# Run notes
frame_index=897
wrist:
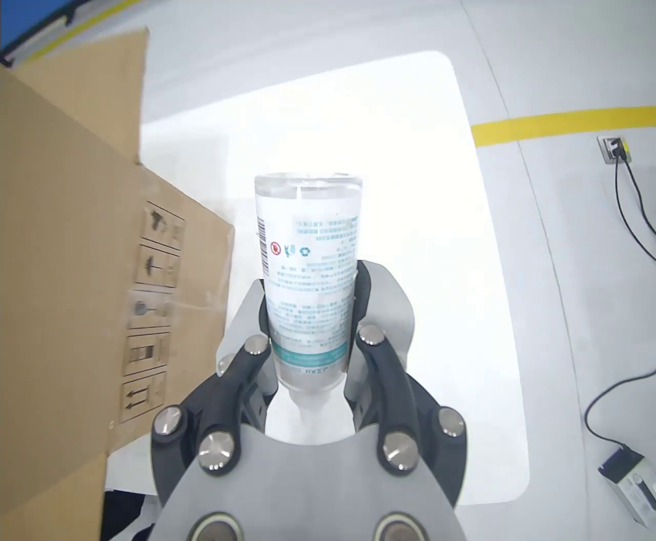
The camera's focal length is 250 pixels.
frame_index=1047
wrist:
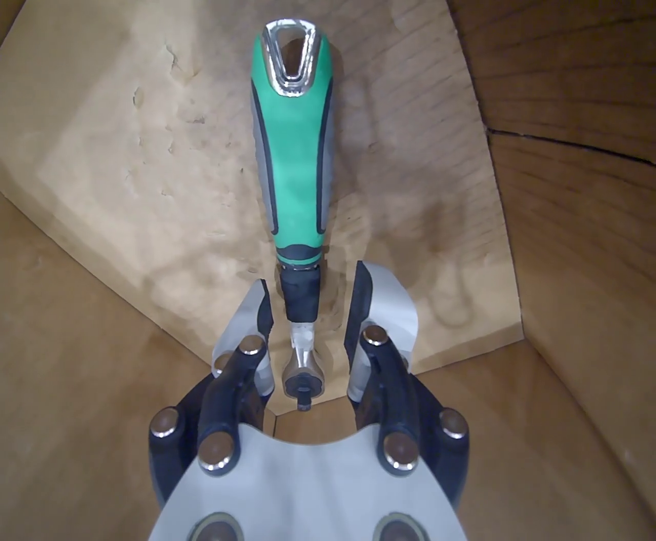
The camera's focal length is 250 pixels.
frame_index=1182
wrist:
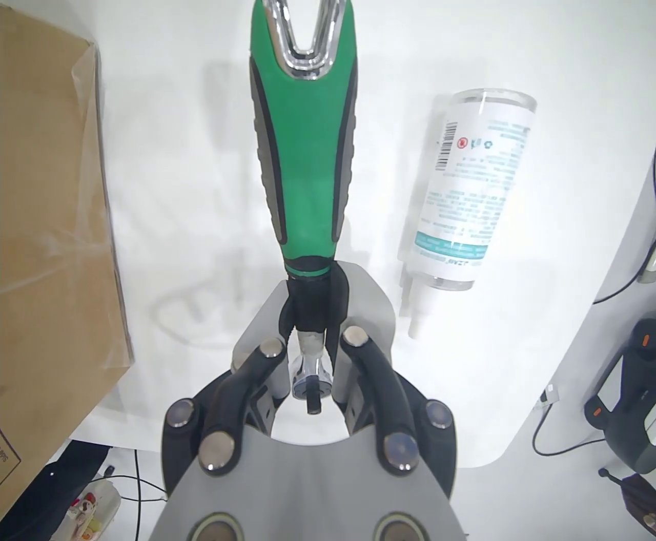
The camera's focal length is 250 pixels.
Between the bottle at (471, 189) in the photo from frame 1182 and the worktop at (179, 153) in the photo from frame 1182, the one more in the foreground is the bottle.
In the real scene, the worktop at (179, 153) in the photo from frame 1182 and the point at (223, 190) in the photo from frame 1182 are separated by 33 mm, point to point.
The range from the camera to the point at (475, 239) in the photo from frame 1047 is 132 mm.
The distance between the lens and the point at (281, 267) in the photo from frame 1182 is 174 mm.
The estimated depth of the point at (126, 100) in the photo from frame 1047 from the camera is 97 mm.
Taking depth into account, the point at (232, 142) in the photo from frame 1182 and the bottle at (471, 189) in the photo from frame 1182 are 132 mm apart.
